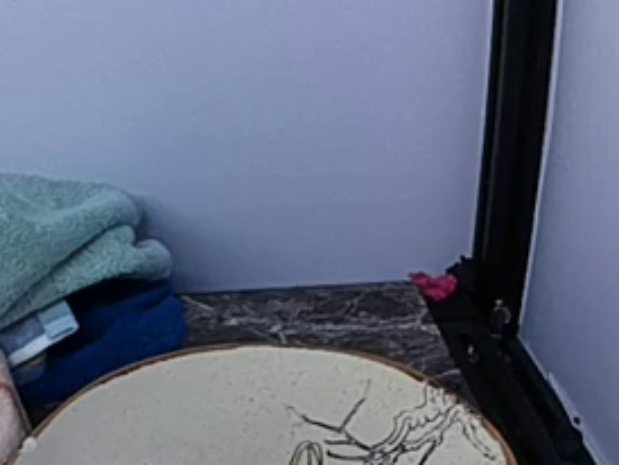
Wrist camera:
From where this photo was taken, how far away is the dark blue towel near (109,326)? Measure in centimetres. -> The dark blue towel near (109,326) sits about 36.4 centimetres away.
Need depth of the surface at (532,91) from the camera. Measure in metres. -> The depth is 0.444 metres.
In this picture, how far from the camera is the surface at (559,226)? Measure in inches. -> Its depth is about 17.5 inches.
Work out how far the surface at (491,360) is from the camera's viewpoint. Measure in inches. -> 17.0 inches from the camera.
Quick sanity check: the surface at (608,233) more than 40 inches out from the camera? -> no
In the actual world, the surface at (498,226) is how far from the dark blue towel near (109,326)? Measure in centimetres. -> Best guess: 25.3 centimetres.
